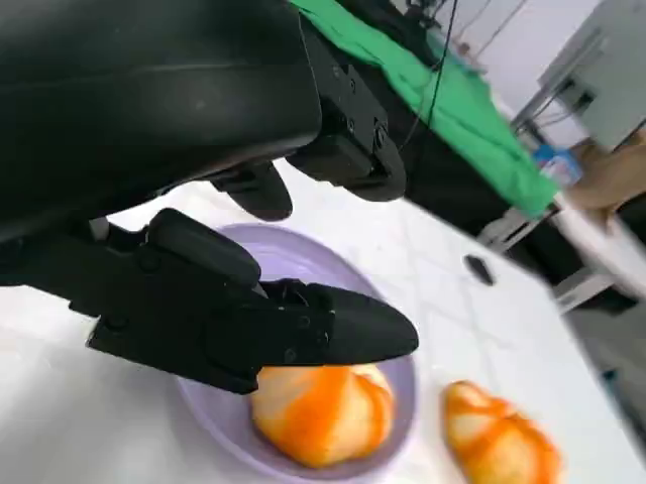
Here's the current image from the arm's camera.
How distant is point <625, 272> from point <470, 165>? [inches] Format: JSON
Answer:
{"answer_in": 17.9}
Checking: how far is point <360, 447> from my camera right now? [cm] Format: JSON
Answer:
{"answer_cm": 23.4}
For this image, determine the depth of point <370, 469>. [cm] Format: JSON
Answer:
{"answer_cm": 23.3}
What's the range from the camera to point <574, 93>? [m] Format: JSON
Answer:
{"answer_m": 1.100}
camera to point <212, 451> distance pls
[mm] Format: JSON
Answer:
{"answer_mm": 217}
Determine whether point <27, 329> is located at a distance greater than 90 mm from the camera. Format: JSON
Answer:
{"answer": true}
